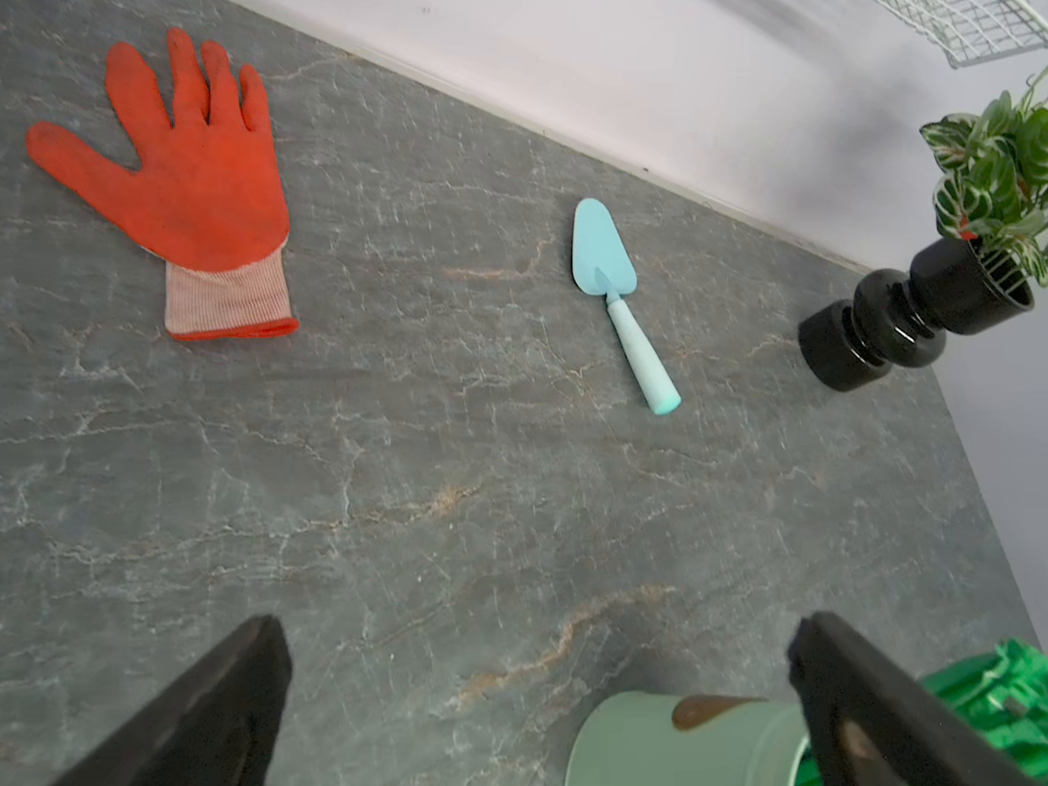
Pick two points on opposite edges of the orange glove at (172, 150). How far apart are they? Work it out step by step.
True size ≈ 18.6 cm
Edges: (107, 68), (287, 295)
Size in pixels = √((287 - 107)² + (295 - 68)²) = 290 px
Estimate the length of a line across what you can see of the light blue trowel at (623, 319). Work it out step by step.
True size ≈ 19.3 cm
Edges: (576, 210), (665, 414)
Size in pixels = √((665 - 576)² + (414 - 210)²) = 223 px
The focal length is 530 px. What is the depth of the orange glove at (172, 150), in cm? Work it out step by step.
Distance = focal length × true size / size in pixels = 530 × 18.6 / 290 = 34.0 cm
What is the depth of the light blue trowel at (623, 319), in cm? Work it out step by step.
Distance = focal length × true size / size in pixels = 530 × 19.3 / 223 = 45.9 cm
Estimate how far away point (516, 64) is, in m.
0.54
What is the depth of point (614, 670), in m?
0.35
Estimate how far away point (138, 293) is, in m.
0.31
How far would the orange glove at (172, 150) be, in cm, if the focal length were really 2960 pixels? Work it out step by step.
Distance = focal length × true size / size in pixels = 2960 × 18.6 / 290 = 189.8 cm
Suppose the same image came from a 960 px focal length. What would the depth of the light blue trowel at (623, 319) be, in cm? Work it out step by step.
Distance = focal length × true size / size in pixels = 960 × 19.3 / 223 = 83.1 cm
